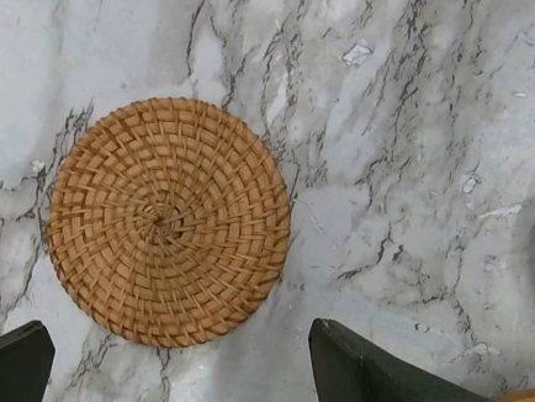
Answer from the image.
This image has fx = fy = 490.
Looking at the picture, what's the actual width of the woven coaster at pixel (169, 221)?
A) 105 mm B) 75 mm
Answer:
A
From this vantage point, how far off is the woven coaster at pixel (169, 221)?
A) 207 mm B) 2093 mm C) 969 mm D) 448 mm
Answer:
A
